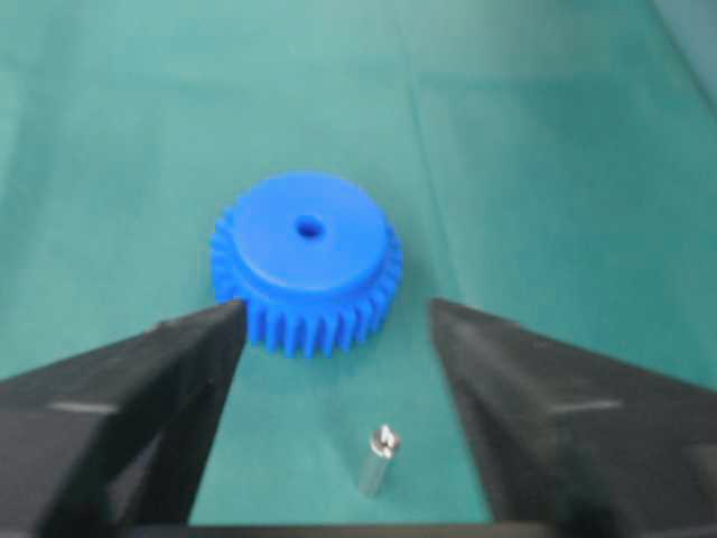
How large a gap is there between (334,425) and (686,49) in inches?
14.08

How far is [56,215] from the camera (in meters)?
0.35

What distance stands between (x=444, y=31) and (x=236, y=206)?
0.746 feet

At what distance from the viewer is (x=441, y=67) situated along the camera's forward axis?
455 millimetres

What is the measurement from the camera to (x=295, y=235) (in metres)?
0.32

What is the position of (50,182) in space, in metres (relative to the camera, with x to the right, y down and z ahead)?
(-0.153, -0.049, 0.367)

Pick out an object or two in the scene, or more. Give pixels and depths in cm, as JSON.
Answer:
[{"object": "shaft", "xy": [376, 460], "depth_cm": 26.4}, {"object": "gear", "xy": [307, 262], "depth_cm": 31.1}]

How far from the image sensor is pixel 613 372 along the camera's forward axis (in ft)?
0.34

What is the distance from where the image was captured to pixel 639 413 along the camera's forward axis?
8.9 cm

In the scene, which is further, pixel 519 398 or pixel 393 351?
pixel 393 351

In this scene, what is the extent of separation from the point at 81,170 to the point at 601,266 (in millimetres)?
271

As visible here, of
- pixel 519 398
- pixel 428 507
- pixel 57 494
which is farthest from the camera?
pixel 428 507

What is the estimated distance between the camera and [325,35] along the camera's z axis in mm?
462

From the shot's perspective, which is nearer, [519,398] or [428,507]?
[519,398]

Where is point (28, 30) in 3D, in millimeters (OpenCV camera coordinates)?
(-194, -148, 433)

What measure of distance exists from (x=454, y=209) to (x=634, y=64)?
188 mm

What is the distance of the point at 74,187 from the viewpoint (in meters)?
0.37

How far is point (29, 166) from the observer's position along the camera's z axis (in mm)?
371
